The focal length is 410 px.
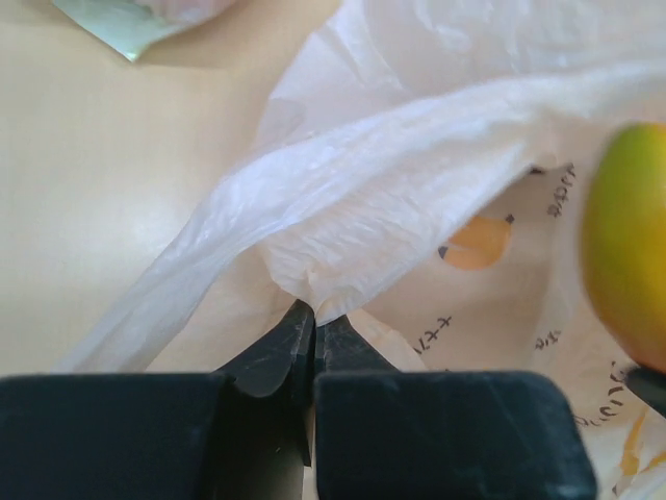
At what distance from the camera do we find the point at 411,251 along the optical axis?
0.138m

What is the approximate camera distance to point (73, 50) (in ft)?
0.776

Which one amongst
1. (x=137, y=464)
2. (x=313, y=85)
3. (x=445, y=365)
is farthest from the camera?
(x=445, y=365)

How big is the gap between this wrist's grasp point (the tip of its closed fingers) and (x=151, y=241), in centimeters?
13.9

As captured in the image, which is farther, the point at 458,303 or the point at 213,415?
the point at 458,303

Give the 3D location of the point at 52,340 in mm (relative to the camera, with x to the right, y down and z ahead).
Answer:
(-159, 47, 225)

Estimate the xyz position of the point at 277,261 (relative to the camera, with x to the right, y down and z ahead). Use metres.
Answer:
(-0.020, 0.002, 0.137)

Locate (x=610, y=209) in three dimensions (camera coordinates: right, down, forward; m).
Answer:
(0.073, -0.012, 0.107)

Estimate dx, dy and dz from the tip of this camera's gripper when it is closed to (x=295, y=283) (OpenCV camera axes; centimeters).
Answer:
(-0.8, -0.7, -1.6)

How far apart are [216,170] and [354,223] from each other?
0.142 m

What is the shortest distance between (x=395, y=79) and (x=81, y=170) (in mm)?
186

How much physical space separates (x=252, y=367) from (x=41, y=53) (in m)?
0.257

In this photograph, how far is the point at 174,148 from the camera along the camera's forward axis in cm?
24.5

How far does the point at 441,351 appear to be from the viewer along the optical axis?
0.841 ft

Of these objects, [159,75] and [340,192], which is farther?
[159,75]

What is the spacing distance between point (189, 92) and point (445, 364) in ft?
0.756

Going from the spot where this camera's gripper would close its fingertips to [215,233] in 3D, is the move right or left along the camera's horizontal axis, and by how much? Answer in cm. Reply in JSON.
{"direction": "left", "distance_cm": 3.6}

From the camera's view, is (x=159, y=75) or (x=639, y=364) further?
(x=159, y=75)

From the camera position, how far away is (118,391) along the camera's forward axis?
0.033 m

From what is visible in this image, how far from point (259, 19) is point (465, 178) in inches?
7.71

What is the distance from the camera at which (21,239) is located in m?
0.225

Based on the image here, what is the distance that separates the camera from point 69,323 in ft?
0.747

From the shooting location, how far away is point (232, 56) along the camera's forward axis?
0.837ft

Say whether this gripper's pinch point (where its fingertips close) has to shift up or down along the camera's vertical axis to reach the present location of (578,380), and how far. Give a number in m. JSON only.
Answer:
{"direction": "down", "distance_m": 0.049}

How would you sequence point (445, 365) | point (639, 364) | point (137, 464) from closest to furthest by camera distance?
point (137, 464)
point (639, 364)
point (445, 365)

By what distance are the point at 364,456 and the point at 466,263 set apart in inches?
10.11

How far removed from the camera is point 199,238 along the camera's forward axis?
0.468 ft
